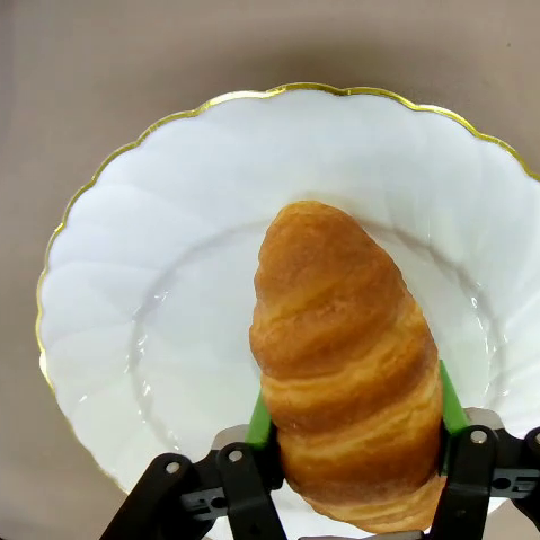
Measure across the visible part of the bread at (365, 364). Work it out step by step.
Physical span ~ 5.2 cm
Edges: (260, 385), (436, 350)
Span in the image = sqrt((436 - 260)**2 + (385 - 350)**2) = 179 px
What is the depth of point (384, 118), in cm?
10.0
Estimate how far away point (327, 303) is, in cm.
10.4
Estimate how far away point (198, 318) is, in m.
0.133
